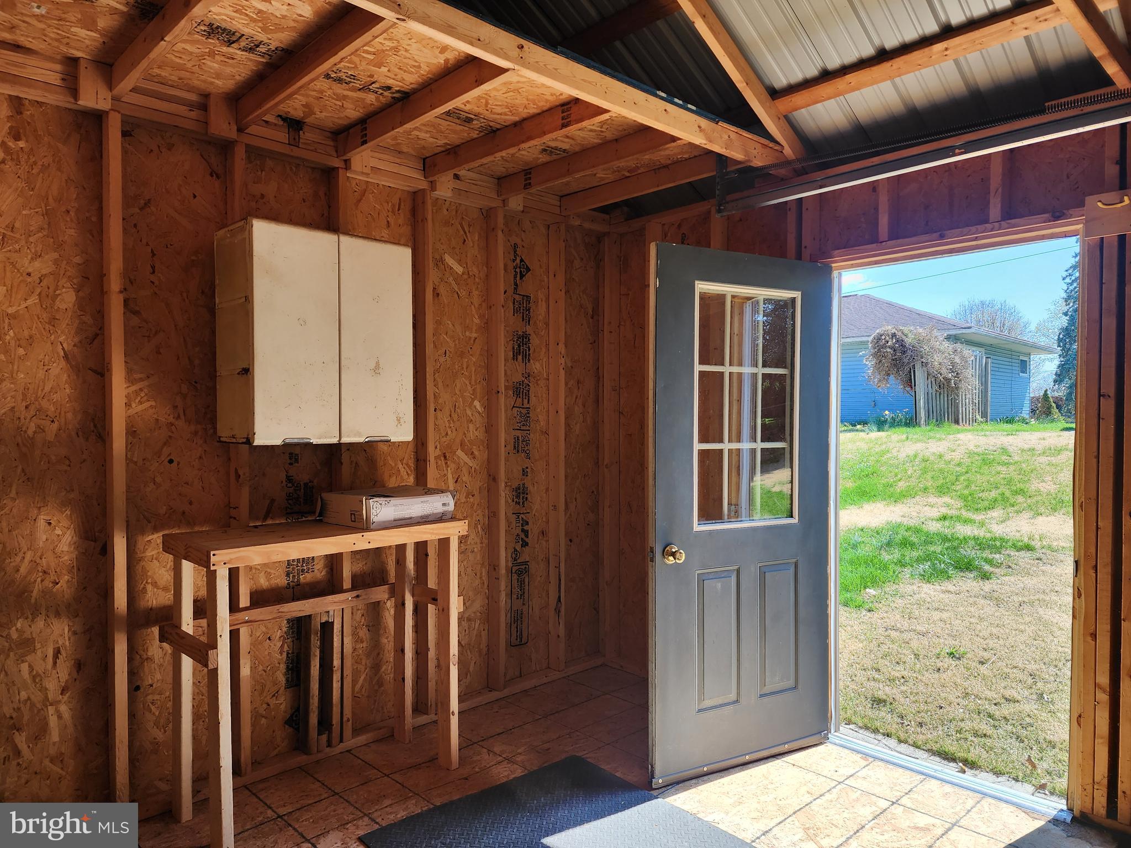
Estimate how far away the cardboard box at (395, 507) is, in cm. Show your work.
Edge pixels: (319, 515), (454, 502)
True size: about 53.1 cm
Size in the image = sqrt((454 - 319)^2 + (515 - 502)^2) = 136 px
Focal length: about 750 px
Depth = focal length * true size / size in the image = 750 * 53.1 / 136 = 292.8 cm
